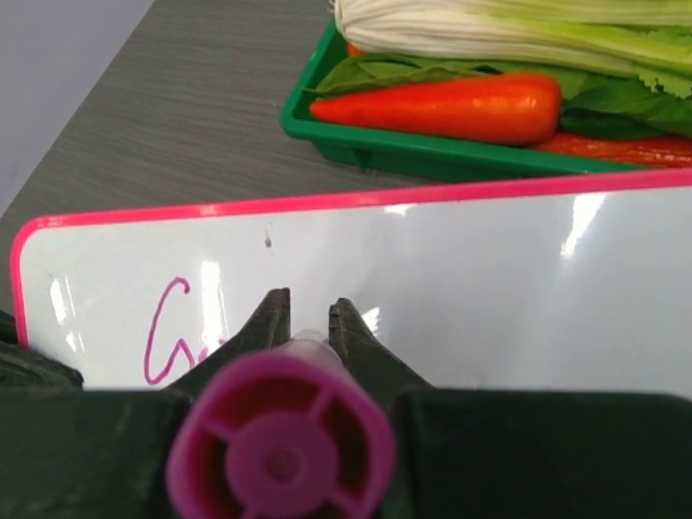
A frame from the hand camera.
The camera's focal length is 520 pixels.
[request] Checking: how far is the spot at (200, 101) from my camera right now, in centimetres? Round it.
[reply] 53 centimetres
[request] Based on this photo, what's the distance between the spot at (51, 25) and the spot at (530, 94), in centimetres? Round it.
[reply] 60 centimetres
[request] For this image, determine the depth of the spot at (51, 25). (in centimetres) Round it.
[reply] 61 centimetres
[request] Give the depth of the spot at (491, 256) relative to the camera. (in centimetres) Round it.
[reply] 17 centimetres
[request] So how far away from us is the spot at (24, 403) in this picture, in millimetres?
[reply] 33 millimetres
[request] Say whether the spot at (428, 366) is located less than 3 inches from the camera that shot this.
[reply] nope
